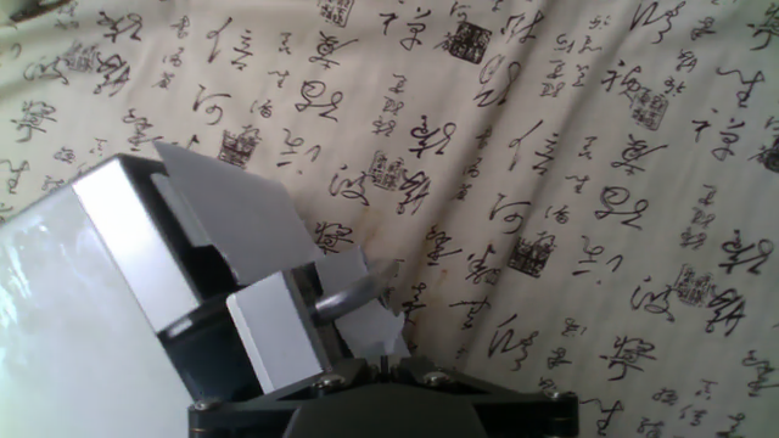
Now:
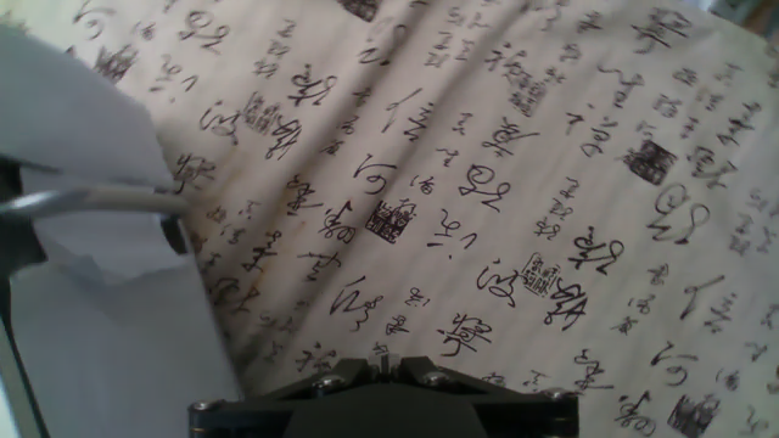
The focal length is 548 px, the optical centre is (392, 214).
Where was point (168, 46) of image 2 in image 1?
[287, 120]
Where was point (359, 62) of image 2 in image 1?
[477, 106]
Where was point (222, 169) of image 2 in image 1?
[358, 232]
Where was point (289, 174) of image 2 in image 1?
[425, 227]
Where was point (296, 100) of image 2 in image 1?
[417, 152]
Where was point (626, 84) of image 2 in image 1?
[747, 83]
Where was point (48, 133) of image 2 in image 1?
[263, 246]
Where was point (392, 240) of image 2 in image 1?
[536, 274]
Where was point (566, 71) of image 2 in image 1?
[685, 79]
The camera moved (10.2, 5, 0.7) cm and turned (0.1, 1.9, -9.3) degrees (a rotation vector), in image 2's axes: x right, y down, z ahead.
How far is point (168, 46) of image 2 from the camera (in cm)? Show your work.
Match in image 1: (287, 120)
Lens distortion: small
Corrected for the turn = (287, 120) rotated by (-0.1, -1.9, 9.3) degrees = (285, 103)
Parallax in x = 285 - 168 = 117 px
Pixels from centre = 285 - 392 = -107 px
Depth = (focal length * move right - pixels from centre * move ahead) / parallax = (548 * 10.2 - (-107) * 0.7) / 117 = (5589.6 - (-74.9)) / 117 = 5664.5 / 117 = 48.4 cm
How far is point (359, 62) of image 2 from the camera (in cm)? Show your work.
Match in image 1: (477, 106)
Lens distortion: small
Corrected for the turn = (477, 106) rotated by (-0.1, -1.9, 9.3) degrees = (475, 121)
Parallax in x = 475 - 359 = 116 px
Pixels from centre = 475 - 392 = 83 px
Depth = (focal length * move right - pixels from centre * move ahead) / parallax = (548 * 10.2 - 83 * 0.7) / 116 = (5589.6 - 58.1) / 116 = 5531.5 / 116 = 47.7 cm
